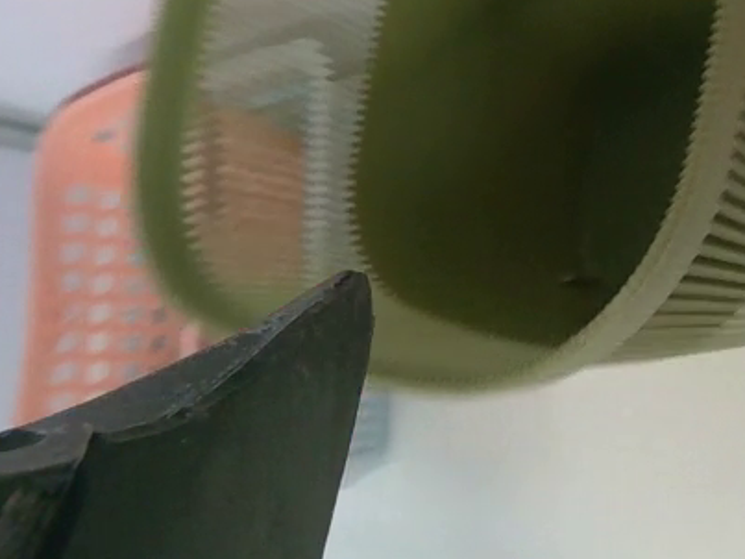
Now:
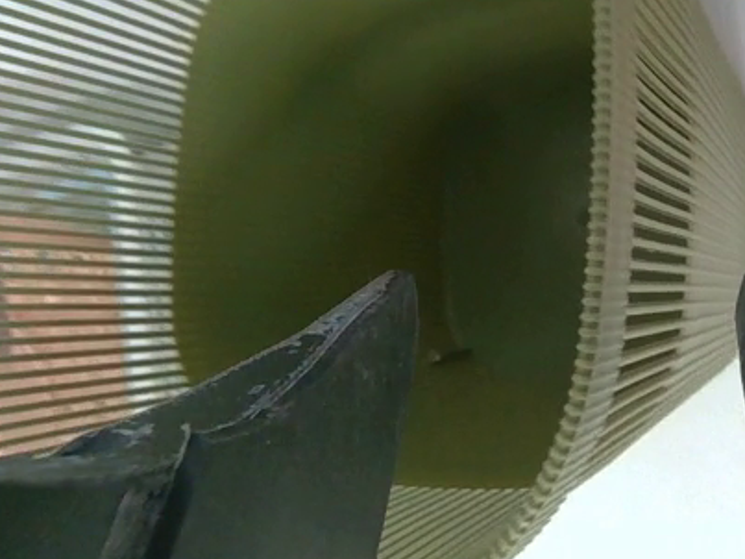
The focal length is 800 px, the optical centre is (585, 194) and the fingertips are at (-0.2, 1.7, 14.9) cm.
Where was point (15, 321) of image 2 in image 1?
[227, 201]
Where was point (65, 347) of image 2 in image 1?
[260, 225]
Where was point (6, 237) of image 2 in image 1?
[228, 133]
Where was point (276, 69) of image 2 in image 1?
[460, 5]
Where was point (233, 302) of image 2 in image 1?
[390, 208]
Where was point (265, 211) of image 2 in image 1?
[433, 139]
